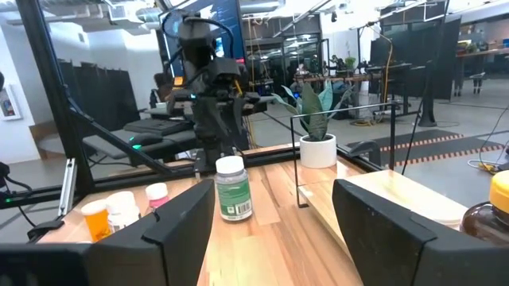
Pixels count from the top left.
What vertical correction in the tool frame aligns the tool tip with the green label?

0.188 m down

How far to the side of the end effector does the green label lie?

0.045 m left

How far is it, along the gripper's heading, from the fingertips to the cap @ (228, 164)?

0.323 m

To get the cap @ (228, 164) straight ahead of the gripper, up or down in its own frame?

down

